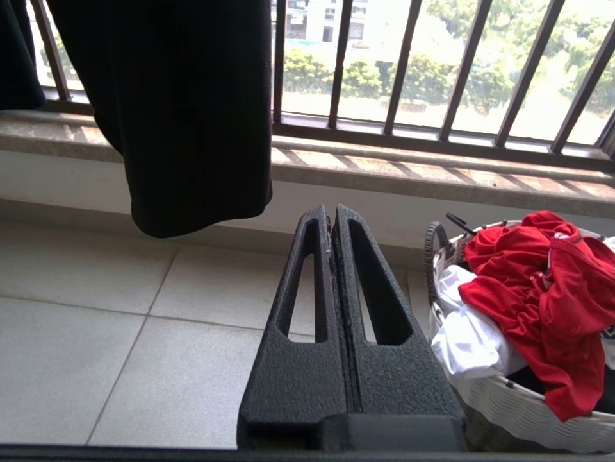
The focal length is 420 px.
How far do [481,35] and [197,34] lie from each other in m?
0.753

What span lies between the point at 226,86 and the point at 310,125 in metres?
0.659

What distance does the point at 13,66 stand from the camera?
451mm

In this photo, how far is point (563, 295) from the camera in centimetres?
47.3

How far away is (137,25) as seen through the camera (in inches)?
10.55

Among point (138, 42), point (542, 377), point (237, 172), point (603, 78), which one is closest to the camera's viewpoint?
point (138, 42)

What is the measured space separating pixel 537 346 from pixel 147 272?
83.7 cm

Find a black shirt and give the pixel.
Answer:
[177,96]

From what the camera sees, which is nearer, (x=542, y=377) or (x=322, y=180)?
(x=542, y=377)

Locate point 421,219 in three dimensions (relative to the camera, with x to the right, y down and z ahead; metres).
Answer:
(0.264, -0.028, 0.987)

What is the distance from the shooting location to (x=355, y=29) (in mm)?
853

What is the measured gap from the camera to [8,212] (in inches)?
42.49

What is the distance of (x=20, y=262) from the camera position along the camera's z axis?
38.82 inches

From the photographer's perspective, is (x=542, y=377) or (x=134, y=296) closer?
(x=542, y=377)

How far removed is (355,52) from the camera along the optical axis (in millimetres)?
883

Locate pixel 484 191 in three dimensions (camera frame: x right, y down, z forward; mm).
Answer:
(383, -86, 919)

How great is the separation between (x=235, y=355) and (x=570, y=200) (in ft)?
2.596

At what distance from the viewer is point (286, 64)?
91.0cm
